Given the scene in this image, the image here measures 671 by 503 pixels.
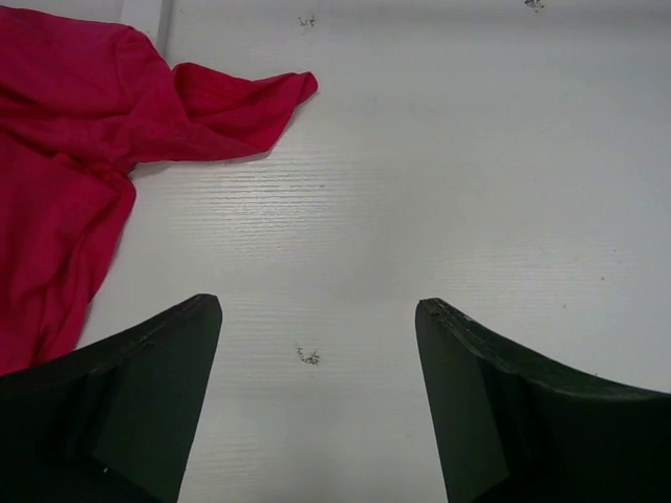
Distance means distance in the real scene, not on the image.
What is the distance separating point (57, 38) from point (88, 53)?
0.101 ft

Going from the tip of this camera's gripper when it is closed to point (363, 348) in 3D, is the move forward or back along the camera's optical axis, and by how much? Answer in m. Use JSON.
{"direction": "forward", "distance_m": 0.144}

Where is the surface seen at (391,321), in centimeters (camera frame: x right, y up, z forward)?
(4.4, -4.6, 29.7)

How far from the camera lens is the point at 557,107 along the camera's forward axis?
12.81 inches

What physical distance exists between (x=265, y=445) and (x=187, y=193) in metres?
0.189

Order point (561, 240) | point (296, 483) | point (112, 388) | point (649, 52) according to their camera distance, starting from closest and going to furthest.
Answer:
point (112, 388) → point (296, 483) → point (561, 240) → point (649, 52)

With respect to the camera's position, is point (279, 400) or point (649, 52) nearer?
point (279, 400)

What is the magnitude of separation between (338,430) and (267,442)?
0.049 metres

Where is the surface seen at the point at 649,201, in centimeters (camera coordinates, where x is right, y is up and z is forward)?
(25.0, 4.4, 31.8)

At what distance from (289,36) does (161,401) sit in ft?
1.009

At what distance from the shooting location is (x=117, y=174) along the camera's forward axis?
0.301 meters

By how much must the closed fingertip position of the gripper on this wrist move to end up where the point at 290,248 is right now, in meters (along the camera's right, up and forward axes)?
(-0.024, 0.024, 0.151)

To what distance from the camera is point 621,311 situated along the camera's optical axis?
0.305 meters

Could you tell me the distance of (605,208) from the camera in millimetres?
316

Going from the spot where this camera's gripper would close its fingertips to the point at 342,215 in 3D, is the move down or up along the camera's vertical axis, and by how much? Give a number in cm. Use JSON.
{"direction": "up", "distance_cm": 4.9}

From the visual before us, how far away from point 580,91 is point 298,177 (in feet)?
0.785

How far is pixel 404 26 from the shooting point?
0.329m

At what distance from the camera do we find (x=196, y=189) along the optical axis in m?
0.303

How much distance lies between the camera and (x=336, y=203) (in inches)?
12.08

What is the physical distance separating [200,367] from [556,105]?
0.335m

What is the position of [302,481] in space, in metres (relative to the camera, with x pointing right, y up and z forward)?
(-0.020, -0.154, 0.279)

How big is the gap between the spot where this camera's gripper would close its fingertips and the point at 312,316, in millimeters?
148

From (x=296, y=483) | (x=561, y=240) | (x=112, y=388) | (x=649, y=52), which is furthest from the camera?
(x=649, y=52)

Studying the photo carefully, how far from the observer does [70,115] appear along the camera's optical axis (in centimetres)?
29.1

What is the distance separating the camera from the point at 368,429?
28.6 centimetres

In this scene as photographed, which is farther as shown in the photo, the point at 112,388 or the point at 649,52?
the point at 649,52

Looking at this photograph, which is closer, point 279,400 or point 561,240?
point 279,400
